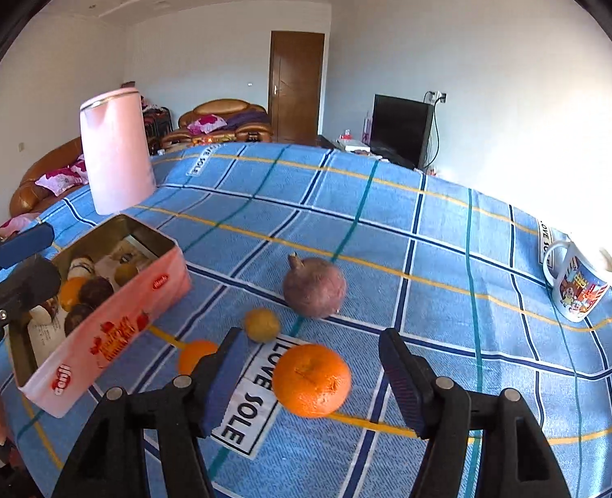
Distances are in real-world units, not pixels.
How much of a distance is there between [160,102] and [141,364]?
4546 millimetres

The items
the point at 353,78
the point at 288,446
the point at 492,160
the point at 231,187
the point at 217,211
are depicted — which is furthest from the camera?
the point at 353,78

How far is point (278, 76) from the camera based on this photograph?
3441mm

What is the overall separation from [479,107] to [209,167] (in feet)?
4.53

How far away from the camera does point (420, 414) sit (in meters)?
0.06

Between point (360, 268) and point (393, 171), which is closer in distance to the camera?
point (360, 268)

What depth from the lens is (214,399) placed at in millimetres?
68

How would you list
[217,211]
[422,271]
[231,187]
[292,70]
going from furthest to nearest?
1. [292,70]
2. [231,187]
3. [217,211]
4. [422,271]

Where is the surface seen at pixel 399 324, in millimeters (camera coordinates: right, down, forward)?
(78, 63, 192)

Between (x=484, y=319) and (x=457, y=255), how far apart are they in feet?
0.35

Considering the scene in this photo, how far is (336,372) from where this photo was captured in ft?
0.42

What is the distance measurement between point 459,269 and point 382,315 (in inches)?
5.16

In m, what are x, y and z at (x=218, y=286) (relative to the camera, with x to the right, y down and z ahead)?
(-0.081, 0.034, 0.220)

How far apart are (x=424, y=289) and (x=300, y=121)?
4.42 m

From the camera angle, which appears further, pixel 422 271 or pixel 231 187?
pixel 231 187

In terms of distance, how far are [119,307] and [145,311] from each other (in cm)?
2.7

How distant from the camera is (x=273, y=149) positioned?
0.41 metres

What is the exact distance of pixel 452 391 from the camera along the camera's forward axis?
0.199ft

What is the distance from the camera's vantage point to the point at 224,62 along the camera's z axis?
3.05m

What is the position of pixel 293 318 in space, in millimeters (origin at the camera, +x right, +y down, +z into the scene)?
(-10, 56, 197)

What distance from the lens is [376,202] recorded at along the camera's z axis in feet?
1.09

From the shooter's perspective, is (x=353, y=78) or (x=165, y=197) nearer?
(x=165, y=197)

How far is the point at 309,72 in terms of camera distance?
350.1 cm
